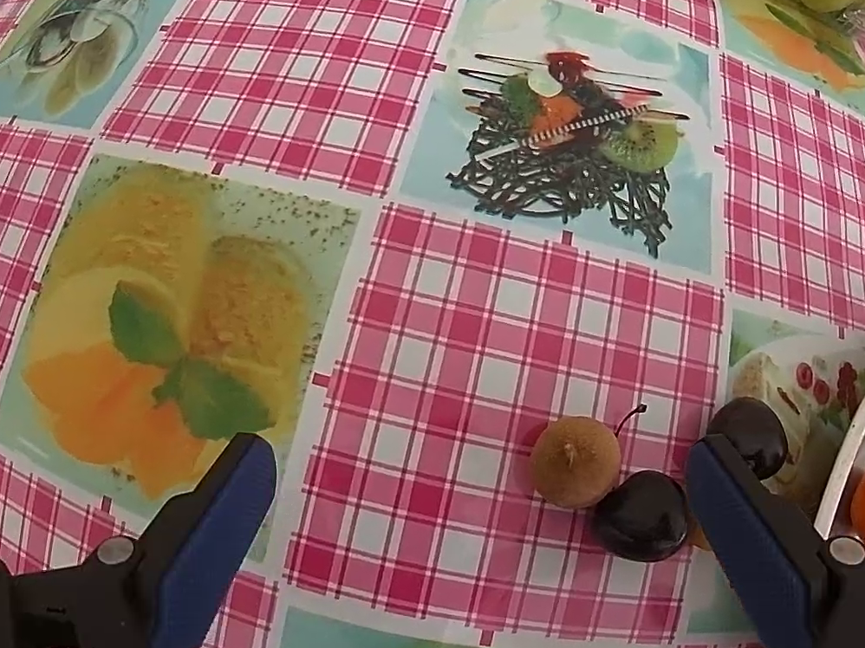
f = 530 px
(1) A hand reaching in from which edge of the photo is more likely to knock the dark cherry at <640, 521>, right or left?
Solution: Right
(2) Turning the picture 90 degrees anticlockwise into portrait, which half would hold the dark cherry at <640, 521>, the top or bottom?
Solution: Top
